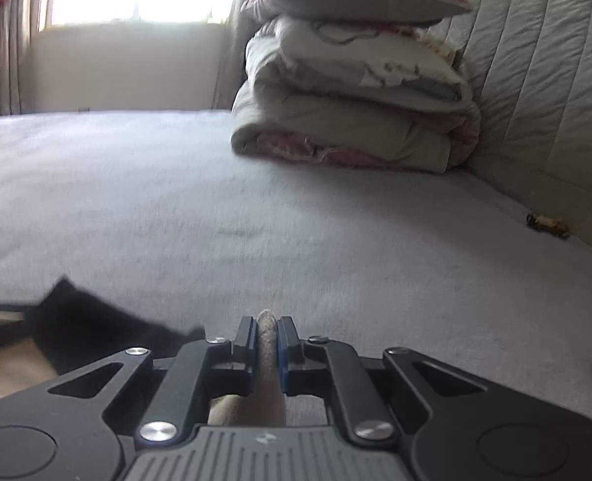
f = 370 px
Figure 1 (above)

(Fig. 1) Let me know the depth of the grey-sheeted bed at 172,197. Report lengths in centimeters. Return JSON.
{"value_cm": 45.9}
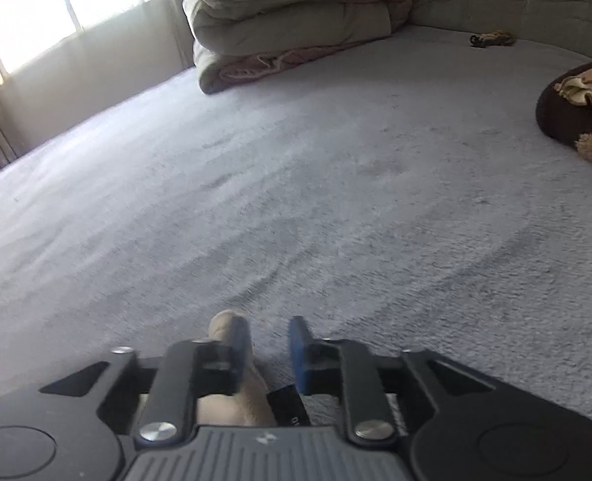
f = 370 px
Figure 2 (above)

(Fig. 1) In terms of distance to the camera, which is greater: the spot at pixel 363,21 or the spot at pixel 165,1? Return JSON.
{"value": "spot at pixel 165,1"}
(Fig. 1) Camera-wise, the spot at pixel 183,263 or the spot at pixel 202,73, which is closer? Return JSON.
{"value": "spot at pixel 183,263"}
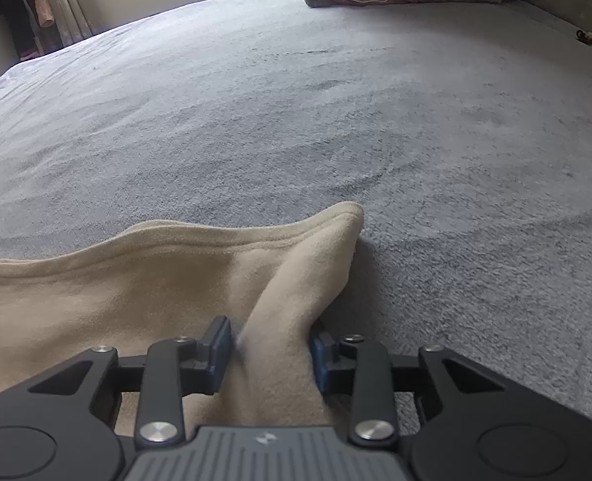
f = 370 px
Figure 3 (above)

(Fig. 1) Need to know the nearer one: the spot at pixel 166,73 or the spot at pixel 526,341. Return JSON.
{"value": "spot at pixel 526,341"}
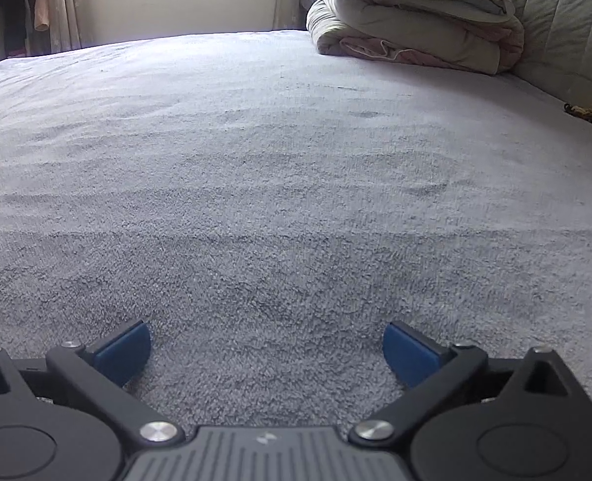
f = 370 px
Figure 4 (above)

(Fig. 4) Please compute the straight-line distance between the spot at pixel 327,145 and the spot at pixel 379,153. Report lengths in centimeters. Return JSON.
{"value_cm": 4.5}
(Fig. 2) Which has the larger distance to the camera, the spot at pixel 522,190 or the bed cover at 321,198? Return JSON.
{"value": "bed cover at 321,198"}
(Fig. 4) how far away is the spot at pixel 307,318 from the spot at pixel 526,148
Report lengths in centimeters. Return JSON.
{"value_cm": 34.9}
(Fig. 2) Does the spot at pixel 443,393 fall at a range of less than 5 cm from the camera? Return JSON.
{"value": false}
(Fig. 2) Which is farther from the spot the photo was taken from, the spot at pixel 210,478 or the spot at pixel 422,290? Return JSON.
{"value": "spot at pixel 422,290"}
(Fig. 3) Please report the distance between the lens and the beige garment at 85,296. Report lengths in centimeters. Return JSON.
{"value_cm": 16.6}
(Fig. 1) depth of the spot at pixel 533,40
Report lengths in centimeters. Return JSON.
{"value_cm": 60.2}
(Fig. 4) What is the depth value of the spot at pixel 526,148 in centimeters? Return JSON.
{"value_cm": 34.4}
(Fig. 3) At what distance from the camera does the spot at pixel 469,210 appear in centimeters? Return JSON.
{"value_cm": 19.7}
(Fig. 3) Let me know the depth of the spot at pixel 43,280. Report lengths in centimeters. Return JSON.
{"value_cm": 19.0}
